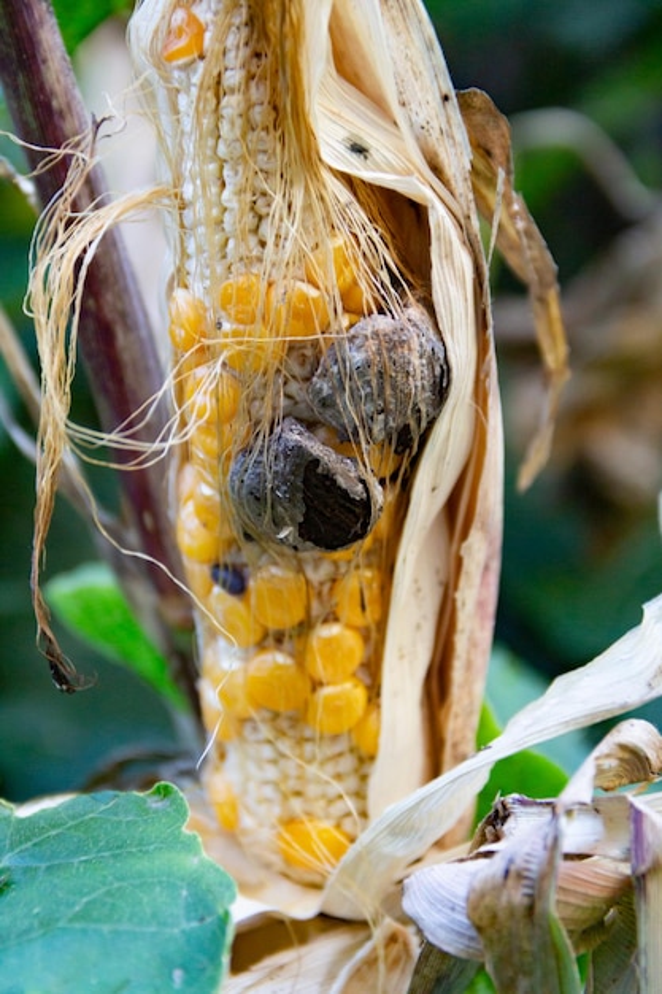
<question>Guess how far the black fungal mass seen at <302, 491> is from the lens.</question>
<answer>244 mm</answer>
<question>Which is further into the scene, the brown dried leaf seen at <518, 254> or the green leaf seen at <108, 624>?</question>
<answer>The green leaf</answer>
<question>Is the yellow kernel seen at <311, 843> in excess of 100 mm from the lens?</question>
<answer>Yes</answer>
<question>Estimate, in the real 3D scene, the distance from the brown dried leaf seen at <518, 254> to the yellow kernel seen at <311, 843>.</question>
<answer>116 mm</answer>
